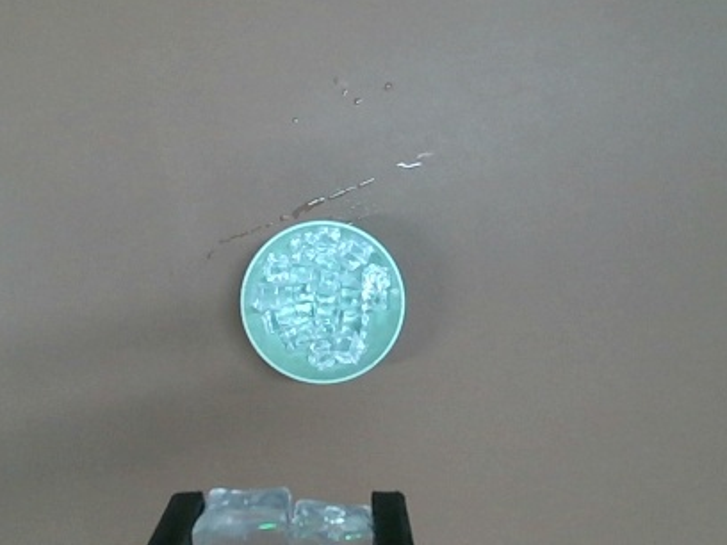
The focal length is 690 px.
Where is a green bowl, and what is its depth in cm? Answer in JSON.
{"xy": [321, 301], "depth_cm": 58.9}
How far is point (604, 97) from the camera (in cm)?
59.8
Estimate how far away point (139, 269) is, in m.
0.615
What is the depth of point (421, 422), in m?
0.629
